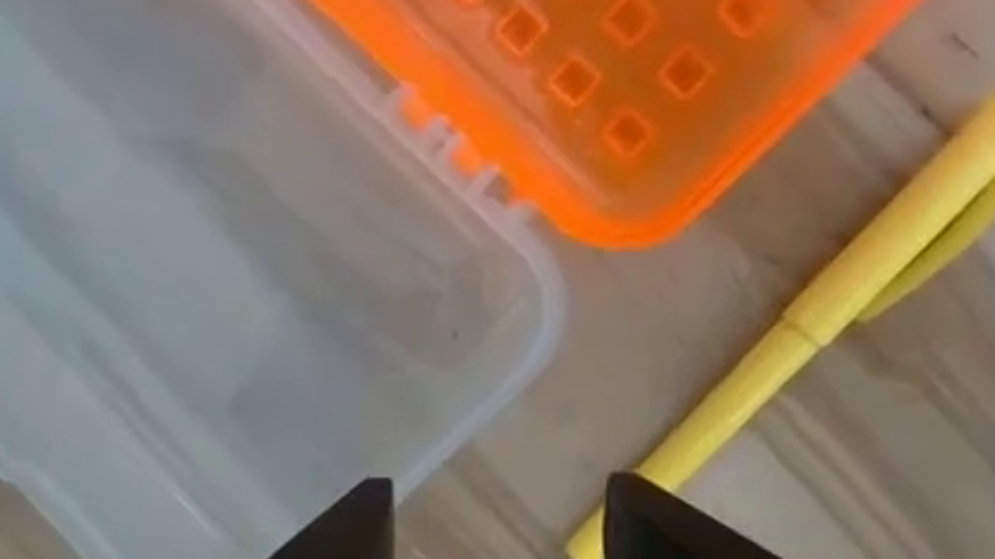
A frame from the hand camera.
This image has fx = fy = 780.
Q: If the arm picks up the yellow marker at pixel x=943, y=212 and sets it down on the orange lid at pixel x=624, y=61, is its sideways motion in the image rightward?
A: no
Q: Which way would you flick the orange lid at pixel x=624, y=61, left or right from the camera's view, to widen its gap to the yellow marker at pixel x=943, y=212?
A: left
